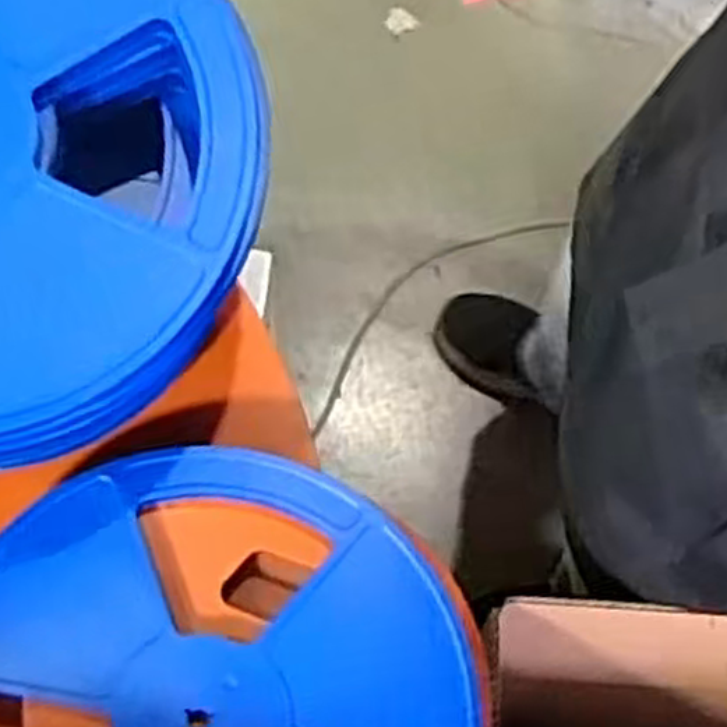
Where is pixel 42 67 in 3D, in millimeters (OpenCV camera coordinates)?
(-174, -159, 599)

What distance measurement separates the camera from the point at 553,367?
1.08 metres

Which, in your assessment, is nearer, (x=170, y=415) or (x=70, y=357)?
(x=70, y=357)

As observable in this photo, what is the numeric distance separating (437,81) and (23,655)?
0.93 m

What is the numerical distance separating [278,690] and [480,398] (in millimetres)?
666

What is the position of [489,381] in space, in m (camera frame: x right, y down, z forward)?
(0.137, 0.022, 1.225)

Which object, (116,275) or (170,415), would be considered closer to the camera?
(116,275)

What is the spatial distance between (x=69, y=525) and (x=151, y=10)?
299mm

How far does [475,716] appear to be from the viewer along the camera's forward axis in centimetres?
63.5

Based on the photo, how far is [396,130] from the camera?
133.3 centimetres

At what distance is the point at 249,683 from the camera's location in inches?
24.74

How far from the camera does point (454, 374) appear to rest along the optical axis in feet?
4.10

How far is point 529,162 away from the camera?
51.59 inches

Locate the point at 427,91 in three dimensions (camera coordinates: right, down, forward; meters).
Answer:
(0.074, -0.321, 1.345)

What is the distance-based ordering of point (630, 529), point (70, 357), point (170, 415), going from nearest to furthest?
point (70, 357), point (630, 529), point (170, 415)

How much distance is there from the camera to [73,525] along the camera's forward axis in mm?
652

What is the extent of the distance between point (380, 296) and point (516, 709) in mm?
496

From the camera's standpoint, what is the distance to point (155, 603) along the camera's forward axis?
0.64 meters

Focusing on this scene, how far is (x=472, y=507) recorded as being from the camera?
127.1 centimetres

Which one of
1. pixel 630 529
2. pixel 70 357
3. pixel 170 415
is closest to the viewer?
pixel 70 357

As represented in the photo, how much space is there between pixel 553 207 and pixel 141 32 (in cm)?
76.2

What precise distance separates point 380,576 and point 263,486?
9.0 centimetres
